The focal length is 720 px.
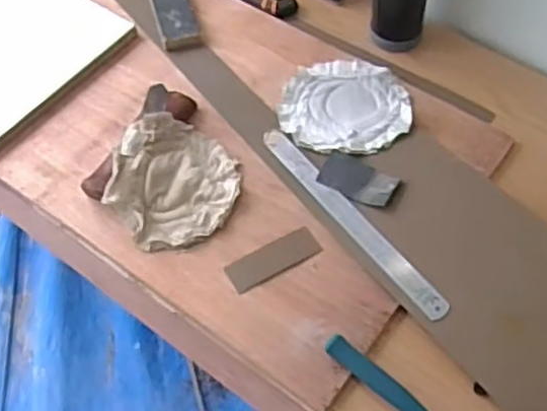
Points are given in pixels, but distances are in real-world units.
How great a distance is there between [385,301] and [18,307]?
96.8cm

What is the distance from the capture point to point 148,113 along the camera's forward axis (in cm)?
93.8

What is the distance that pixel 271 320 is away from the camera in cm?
82.3

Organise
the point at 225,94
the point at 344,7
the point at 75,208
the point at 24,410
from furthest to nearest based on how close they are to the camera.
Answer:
the point at 24,410 > the point at 344,7 > the point at 225,94 > the point at 75,208

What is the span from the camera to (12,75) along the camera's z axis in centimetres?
103.8

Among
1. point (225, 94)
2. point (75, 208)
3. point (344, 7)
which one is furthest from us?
point (344, 7)

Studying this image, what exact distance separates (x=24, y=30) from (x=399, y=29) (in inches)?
22.45

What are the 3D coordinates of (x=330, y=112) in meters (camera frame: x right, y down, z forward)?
(0.079, -0.128, 0.979)

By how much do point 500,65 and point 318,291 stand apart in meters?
0.48

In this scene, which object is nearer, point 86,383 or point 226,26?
point 226,26

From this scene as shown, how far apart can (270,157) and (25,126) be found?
0.34 metres

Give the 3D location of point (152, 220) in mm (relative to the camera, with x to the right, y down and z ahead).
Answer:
(-149, 18, 889)

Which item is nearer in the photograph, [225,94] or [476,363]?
[476,363]

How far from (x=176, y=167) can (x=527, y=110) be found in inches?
19.73

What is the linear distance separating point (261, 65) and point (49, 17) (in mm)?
350

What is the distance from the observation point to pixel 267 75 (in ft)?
3.39

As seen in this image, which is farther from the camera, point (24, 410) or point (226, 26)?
point (24, 410)

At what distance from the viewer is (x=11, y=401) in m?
1.41

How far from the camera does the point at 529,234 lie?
2.584 feet

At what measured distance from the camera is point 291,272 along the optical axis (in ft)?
2.80

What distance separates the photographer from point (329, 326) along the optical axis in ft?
2.67

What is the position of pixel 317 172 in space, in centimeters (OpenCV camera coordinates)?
(5.7, -4.3, 92.3)

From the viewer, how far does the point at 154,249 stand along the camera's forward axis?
2.862ft
